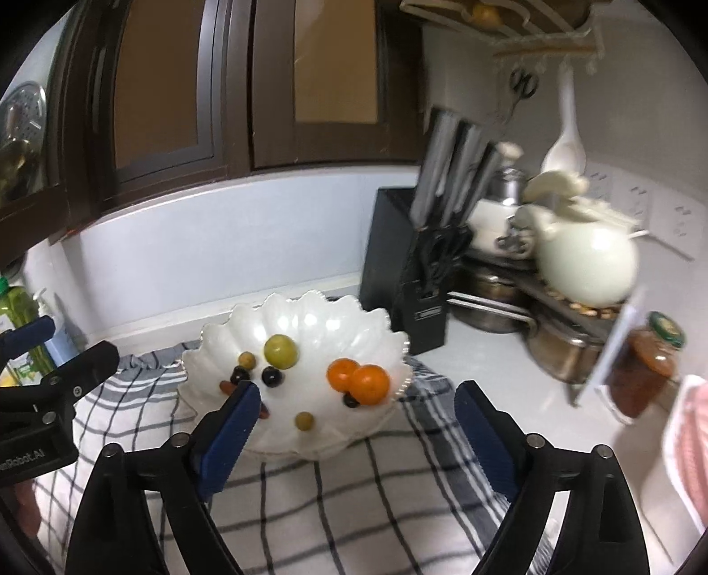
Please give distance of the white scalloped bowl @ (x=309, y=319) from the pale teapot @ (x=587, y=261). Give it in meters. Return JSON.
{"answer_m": 0.397}
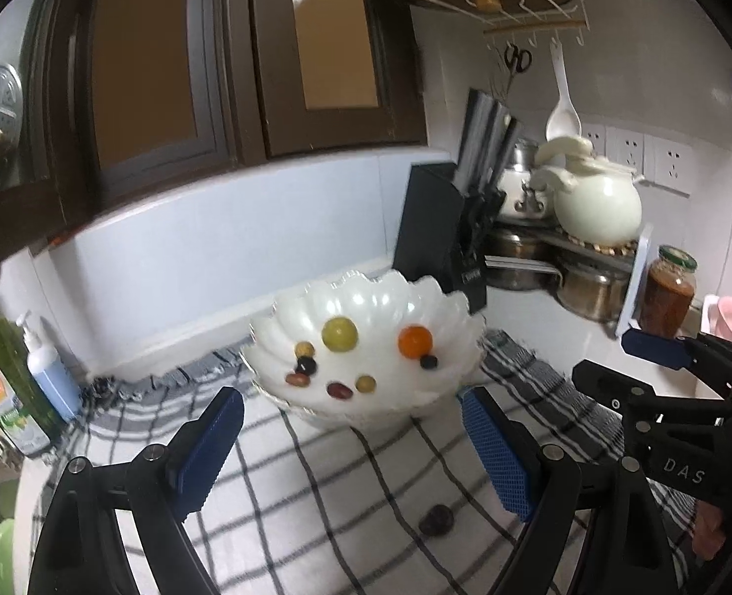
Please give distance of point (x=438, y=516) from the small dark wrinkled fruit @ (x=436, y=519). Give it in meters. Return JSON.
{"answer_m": 0.003}
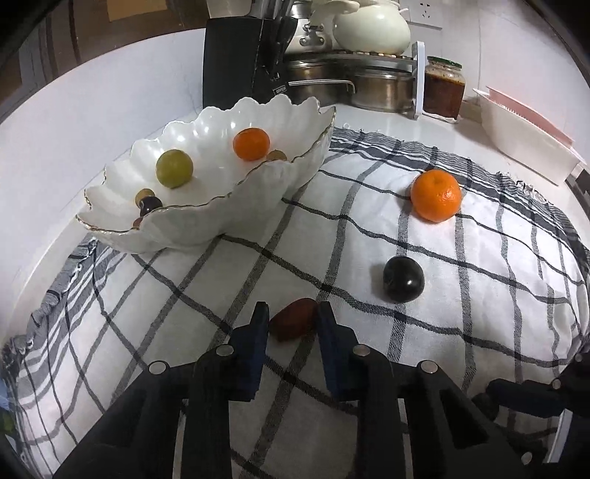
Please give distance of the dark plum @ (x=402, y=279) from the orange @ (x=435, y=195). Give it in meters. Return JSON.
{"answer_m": 0.083}
